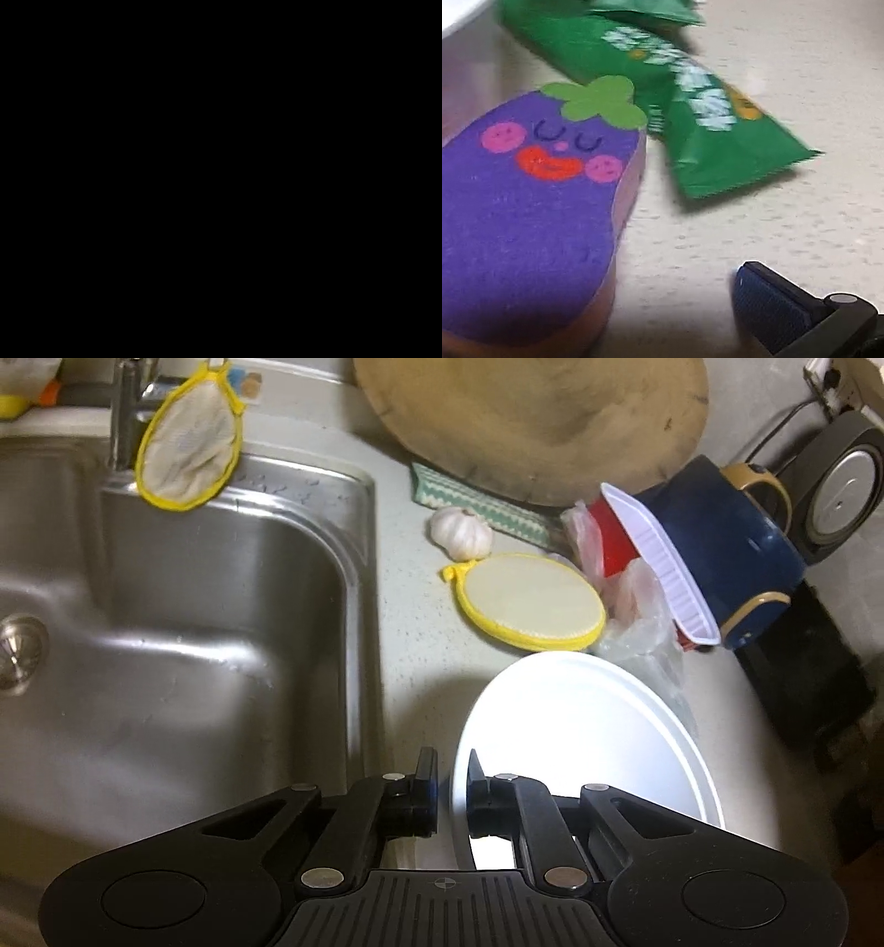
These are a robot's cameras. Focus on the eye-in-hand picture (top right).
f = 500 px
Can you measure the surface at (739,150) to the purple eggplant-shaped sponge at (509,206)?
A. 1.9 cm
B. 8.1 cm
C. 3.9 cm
B. 8.1 cm
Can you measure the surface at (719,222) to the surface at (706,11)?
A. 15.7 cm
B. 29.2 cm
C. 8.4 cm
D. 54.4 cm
A. 15.7 cm
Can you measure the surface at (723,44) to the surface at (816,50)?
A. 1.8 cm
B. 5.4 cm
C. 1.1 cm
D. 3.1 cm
B. 5.4 cm
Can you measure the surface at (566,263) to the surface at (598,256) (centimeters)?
0.8 cm
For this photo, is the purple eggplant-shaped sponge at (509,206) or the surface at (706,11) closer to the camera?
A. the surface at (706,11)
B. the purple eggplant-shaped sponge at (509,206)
B. the purple eggplant-shaped sponge at (509,206)
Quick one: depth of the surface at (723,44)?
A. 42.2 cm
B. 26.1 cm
B. 26.1 cm
